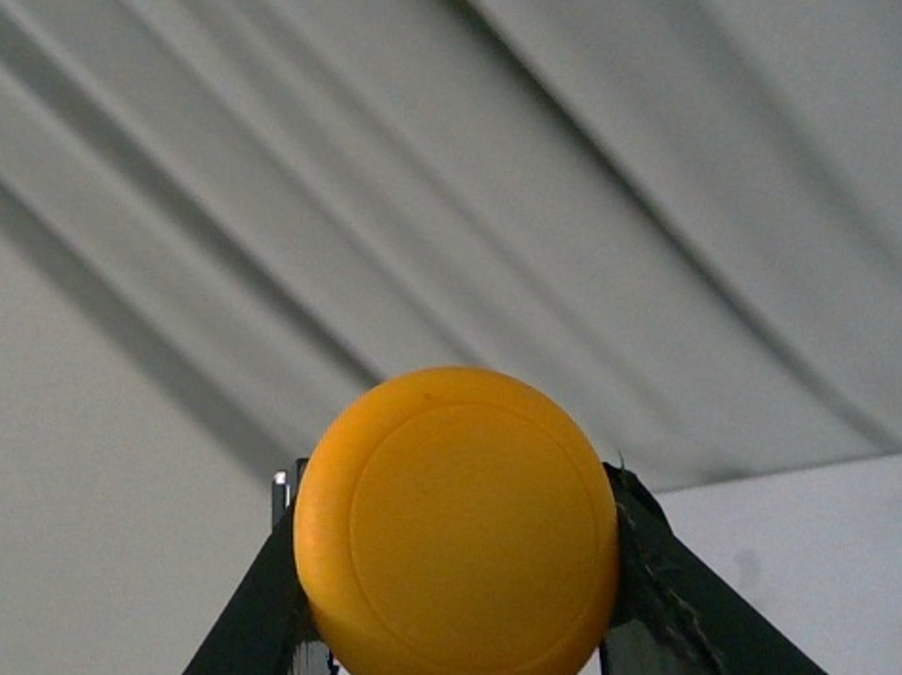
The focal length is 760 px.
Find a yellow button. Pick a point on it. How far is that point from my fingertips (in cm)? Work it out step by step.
Where the fingertips would meet: pixel (423, 496), depth ≈ 10.0 cm
Yellow button: pixel (459, 516), depth ≈ 8.1 cm
Forward = object depth − fingertip depth = 8.1 − 10.0 = -1.9 cm
Right of the fingertips ≈ 0.2 cm
Down from the fingertips ≈ -0.2 cm
Straight-line distance = √(forward² + right² + down²) = √((-1.9)² + 0.2² + (-0.2)²) = 1.9 cm
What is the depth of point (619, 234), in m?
0.462
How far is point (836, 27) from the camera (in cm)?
31.2
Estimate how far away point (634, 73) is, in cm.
38.1
